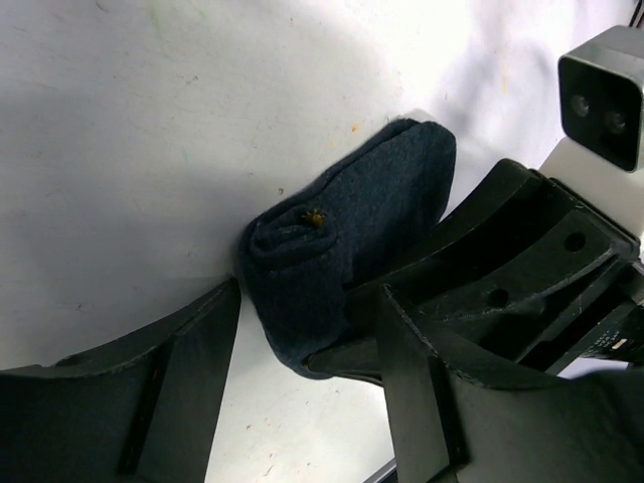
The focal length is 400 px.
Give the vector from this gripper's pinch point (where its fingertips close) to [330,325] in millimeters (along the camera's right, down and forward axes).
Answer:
(10, 15, 11)

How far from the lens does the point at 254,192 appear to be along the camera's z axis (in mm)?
141

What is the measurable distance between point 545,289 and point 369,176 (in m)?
0.083

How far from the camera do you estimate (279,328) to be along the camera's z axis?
0.514 ft

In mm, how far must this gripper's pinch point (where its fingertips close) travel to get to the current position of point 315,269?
9

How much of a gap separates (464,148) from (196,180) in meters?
0.181

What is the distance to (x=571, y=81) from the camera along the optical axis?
15.7 centimetres

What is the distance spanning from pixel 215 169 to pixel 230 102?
2.1cm

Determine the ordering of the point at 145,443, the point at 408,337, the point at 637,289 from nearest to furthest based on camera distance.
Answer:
the point at 145,443
the point at 408,337
the point at 637,289

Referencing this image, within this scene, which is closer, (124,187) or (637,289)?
(124,187)

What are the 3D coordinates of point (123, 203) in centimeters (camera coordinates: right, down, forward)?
(-5.5, -1.1, 11.0)

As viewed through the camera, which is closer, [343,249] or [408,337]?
[408,337]

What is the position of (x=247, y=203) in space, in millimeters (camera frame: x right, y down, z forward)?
(-26, -14, 141)

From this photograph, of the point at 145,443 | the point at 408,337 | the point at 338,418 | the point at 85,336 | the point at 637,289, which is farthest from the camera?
the point at 338,418

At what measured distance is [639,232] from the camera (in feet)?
0.485

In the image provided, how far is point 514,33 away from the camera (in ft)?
0.756

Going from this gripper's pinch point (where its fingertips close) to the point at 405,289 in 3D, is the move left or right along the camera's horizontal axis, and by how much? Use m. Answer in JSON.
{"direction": "right", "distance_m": 0.043}

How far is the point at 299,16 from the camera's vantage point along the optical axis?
0.124 metres

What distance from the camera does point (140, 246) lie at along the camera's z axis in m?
0.118

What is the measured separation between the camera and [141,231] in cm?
11.7

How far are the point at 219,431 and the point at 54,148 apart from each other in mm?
146

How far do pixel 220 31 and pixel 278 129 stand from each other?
3.6 centimetres

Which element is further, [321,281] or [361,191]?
[361,191]

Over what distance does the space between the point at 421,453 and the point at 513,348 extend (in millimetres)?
96

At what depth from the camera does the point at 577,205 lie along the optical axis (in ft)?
0.505

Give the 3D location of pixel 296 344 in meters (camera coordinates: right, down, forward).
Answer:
(-0.010, 0.041, 0.160)

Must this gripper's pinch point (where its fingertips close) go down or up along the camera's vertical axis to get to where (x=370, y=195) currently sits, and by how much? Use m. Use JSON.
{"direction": "up", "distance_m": 0.040}
